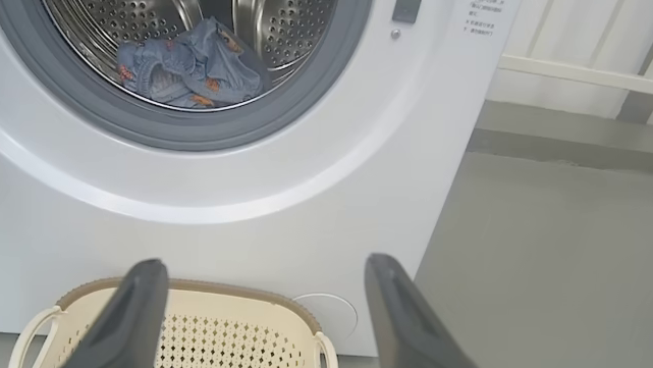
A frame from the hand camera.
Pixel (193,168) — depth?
50 centimeters
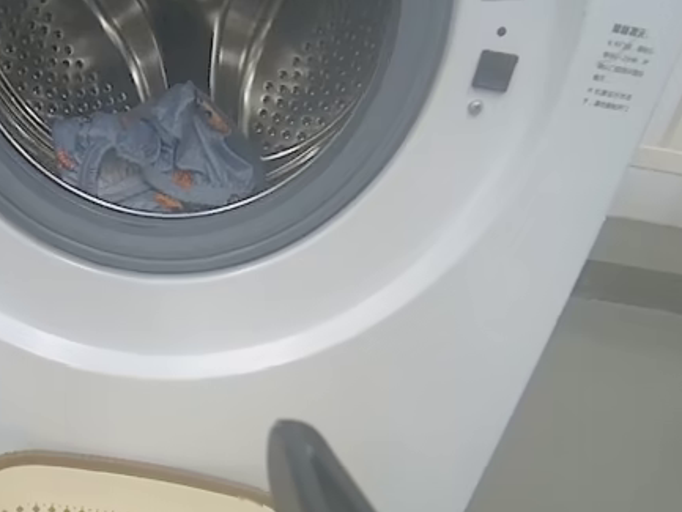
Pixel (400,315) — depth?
53 centimeters
